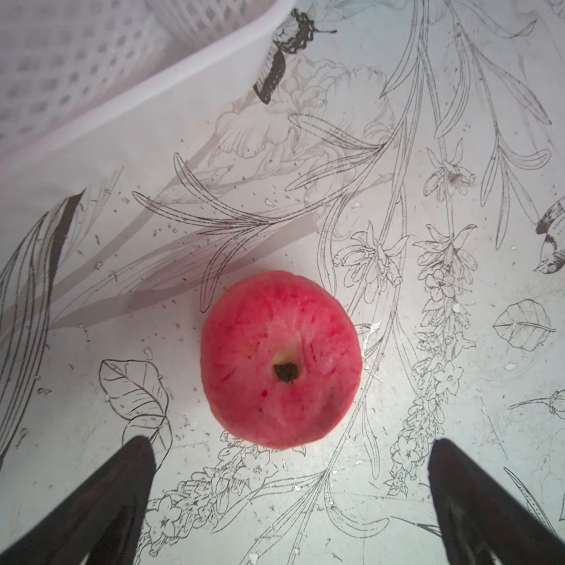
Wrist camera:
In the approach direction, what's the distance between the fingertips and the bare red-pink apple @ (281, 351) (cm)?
3.4 cm
